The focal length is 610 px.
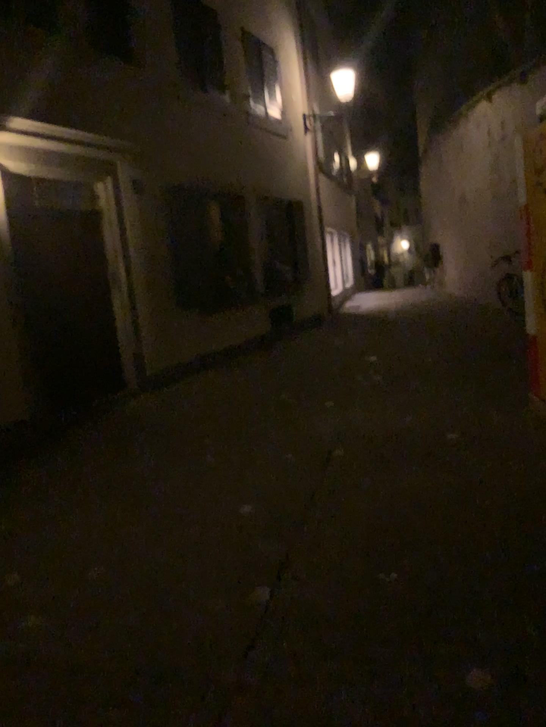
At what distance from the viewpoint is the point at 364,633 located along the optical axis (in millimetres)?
2361

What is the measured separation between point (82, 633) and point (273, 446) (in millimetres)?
2205

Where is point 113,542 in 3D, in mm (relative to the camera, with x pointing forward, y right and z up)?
(3344, -861, -1021)

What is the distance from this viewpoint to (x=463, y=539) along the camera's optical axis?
2.98 m

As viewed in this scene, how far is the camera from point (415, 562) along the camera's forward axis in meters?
2.84

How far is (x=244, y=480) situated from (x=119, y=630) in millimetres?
1505

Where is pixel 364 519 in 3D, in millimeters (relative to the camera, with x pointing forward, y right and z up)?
(3363, 506, -902)

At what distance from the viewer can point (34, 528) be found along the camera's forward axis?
140 inches

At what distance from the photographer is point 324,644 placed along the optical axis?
233 centimetres

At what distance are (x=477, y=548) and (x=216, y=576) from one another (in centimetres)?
125

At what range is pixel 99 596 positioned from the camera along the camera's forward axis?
2.85 metres

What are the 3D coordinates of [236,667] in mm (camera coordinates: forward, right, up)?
(2289, -133, -1166)

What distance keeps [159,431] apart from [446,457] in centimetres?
225

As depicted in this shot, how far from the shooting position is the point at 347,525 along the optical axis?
333 centimetres

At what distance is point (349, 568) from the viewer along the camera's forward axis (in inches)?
113

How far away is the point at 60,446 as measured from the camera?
472 cm

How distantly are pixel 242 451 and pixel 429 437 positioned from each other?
1392 mm
